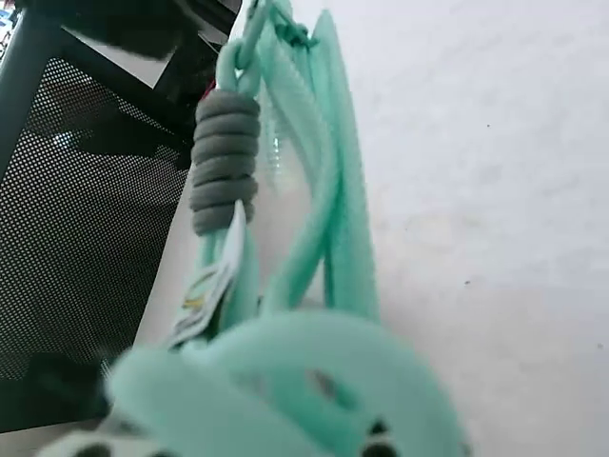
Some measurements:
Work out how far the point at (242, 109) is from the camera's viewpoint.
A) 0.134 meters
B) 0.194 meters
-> A)
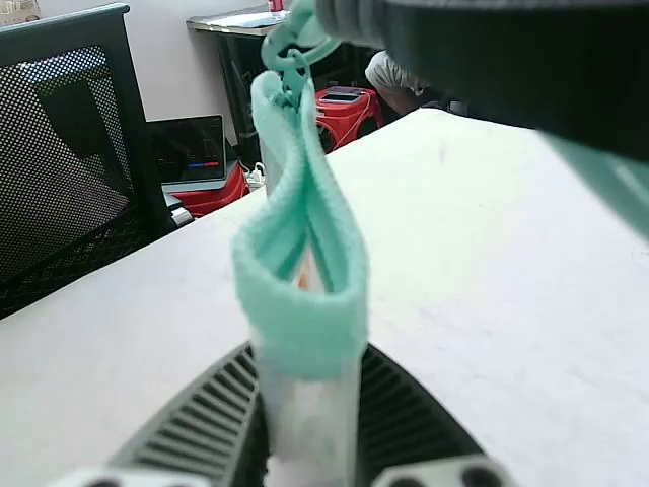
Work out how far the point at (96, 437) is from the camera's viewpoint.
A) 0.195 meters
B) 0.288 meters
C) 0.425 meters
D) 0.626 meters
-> B)
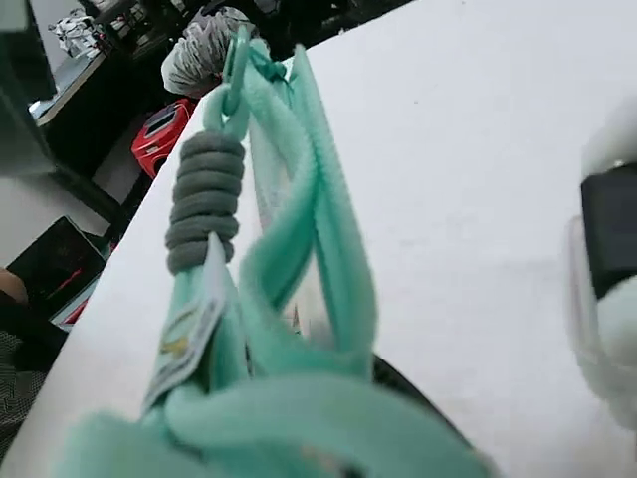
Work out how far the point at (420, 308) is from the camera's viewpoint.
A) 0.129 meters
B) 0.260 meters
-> B)
